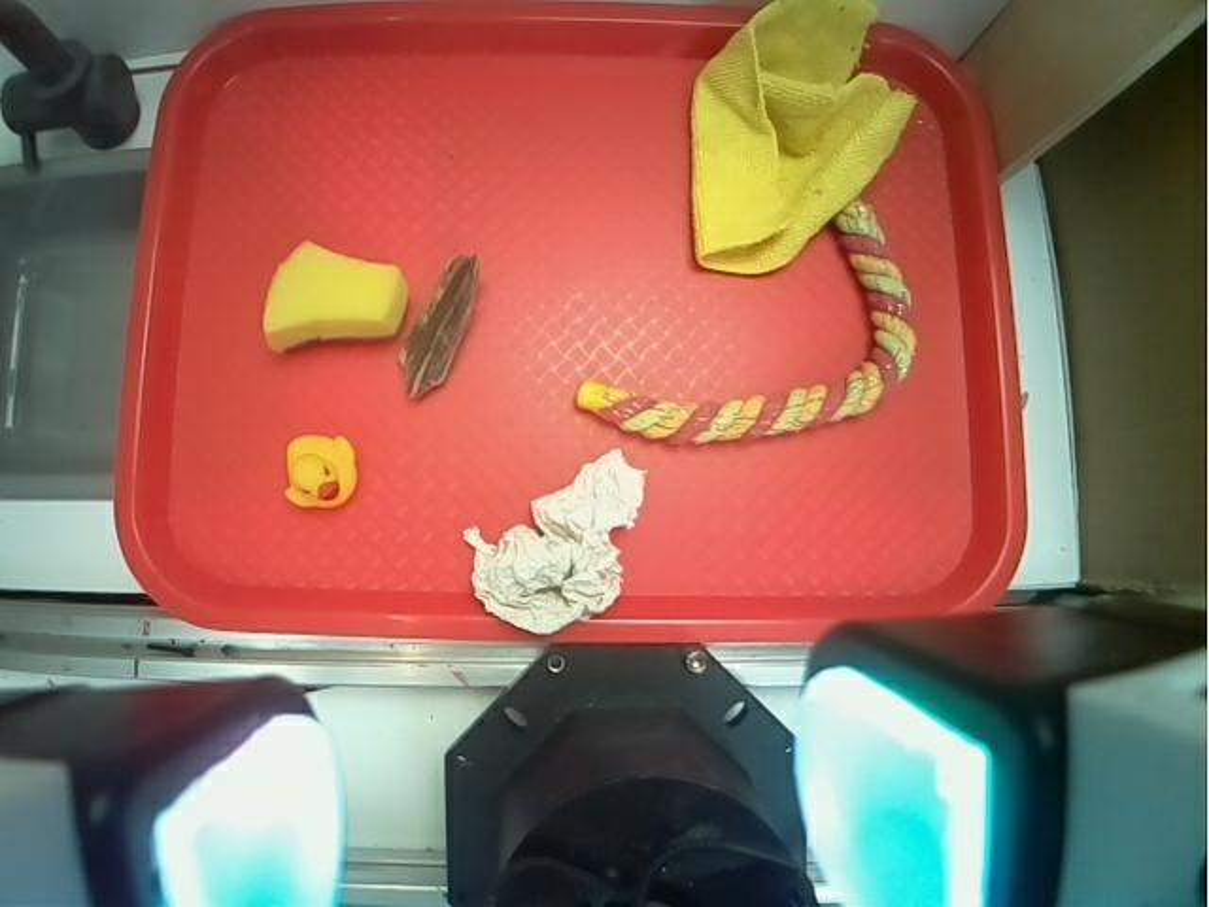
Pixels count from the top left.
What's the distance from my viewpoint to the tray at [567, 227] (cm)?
About 29.6 cm.

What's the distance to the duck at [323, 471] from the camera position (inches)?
About 10.8 in.

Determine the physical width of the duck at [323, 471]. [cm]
About 3.0 cm.

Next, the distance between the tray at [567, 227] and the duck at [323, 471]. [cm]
About 16.0 cm.

